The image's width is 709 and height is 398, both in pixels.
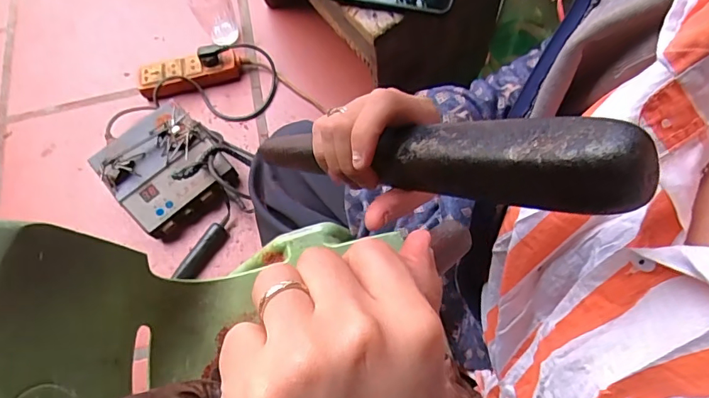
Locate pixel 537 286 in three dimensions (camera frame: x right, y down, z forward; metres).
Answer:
(0.117, 0.056, 0.307)

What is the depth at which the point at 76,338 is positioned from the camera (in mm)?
367

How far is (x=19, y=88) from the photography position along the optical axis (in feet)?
3.101

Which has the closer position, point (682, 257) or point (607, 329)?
point (682, 257)

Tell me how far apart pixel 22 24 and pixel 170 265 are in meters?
0.623

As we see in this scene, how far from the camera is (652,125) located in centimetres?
20.1

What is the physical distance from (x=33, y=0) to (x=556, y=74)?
1.094m

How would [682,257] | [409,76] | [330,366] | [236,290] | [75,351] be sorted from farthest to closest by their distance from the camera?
[409,76], [236,290], [75,351], [682,257], [330,366]

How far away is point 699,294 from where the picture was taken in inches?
7.91

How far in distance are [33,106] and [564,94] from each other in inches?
38.82

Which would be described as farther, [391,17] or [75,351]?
[391,17]

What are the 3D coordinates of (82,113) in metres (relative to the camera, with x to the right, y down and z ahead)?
(-0.515, -0.162, 0.905)

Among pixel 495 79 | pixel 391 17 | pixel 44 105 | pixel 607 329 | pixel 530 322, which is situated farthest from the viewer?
pixel 44 105

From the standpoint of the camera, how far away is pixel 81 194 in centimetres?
85.5

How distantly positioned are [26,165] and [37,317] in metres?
0.682

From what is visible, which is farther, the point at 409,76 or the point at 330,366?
the point at 409,76

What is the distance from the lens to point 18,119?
0.916 meters

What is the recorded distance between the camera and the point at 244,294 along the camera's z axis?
0.523 meters

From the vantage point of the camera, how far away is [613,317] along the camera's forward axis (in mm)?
247

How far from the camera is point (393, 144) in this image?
275 mm

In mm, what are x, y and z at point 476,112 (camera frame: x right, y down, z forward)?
(97, -69, 380)

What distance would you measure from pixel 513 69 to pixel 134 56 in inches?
32.56

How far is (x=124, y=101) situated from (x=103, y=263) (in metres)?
0.616
